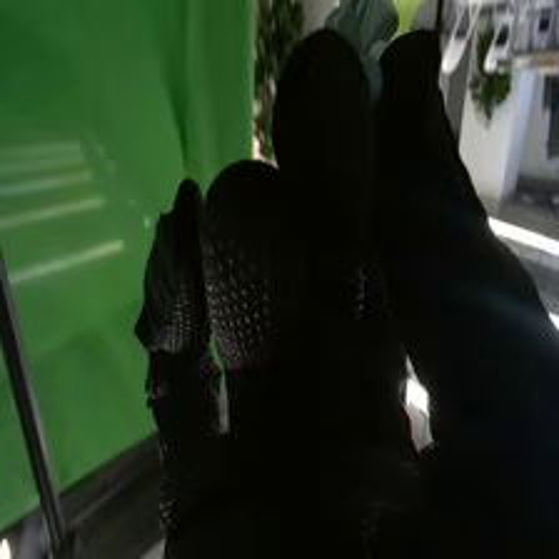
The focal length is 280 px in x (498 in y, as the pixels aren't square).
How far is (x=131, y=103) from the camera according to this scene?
1107 millimetres

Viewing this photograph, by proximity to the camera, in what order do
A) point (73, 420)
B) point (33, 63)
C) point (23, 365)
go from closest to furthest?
point (23, 365)
point (33, 63)
point (73, 420)

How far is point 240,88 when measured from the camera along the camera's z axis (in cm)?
137.8

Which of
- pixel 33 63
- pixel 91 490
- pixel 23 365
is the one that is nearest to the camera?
pixel 23 365

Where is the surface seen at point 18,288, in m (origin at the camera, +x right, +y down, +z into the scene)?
(-0.956, 0.022, 1.015)

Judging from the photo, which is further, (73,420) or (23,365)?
(73,420)

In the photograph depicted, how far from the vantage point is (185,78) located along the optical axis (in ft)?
3.993

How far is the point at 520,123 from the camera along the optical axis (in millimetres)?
4703

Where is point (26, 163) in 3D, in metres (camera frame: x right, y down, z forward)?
(-0.876, -0.220, 0.957)

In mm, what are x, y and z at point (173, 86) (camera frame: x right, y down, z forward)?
(-460, -457, 1189)

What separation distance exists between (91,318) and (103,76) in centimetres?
55.8

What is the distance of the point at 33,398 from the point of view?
0.366m

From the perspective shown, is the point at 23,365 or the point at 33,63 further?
the point at 33,63

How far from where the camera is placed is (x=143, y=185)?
119.9cm

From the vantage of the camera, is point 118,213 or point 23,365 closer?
point 23,365

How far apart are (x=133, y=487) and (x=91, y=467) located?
50.38 inches

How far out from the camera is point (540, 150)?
4.643 metres

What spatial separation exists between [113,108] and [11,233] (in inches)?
16.44

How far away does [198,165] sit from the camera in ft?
4.332

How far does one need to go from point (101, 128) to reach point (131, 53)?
19.8 cm

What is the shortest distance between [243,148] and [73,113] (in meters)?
0.702

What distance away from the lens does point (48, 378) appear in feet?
3.675

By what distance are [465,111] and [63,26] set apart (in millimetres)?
5915
